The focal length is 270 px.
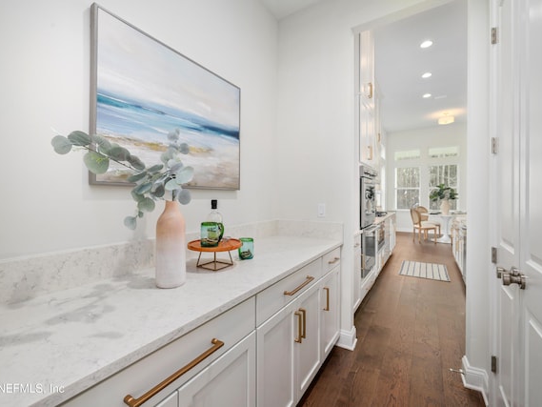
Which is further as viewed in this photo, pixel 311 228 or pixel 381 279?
pixel 381 279

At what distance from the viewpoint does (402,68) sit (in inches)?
162

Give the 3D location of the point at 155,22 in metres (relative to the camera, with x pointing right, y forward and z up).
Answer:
(-0.57, 1.32, 0.90)

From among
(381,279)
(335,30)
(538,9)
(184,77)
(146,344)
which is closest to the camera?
(146,344)

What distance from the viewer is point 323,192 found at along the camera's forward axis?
84.3 inches

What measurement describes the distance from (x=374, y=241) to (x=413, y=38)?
255cm

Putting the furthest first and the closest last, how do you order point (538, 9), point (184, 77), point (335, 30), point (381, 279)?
point (381, 279), point (335, 30), point (184, 77), point (538, 9)

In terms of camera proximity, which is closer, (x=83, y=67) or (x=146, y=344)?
(x=146, y=344)

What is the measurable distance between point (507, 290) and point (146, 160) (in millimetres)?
1778

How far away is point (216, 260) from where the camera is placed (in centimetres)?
139

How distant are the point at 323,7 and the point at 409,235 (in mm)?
7025

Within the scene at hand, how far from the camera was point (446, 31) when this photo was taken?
318 cm

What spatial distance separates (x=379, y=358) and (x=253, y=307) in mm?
1430

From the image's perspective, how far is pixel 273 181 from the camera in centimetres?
230

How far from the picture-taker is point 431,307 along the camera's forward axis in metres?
2.82

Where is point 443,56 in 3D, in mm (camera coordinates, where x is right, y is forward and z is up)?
(2356, 3742, 2006)

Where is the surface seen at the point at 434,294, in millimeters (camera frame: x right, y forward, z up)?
(1906, 3181, -1055)

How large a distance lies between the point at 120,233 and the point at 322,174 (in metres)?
1.50

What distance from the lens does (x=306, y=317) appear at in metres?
1.47

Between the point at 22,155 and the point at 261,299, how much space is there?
1.00 m

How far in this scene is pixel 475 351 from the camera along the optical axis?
170 centimetres

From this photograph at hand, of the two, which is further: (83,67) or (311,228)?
(311,228)

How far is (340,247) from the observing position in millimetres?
2070
